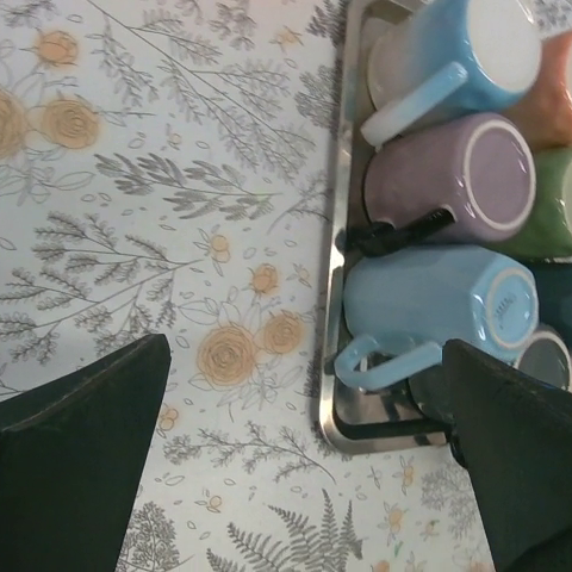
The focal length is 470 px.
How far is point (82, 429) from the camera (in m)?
0.095
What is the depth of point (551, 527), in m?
0.083
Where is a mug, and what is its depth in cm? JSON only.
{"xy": [465, 56], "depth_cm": 28.1}
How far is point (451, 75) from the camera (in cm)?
28.6
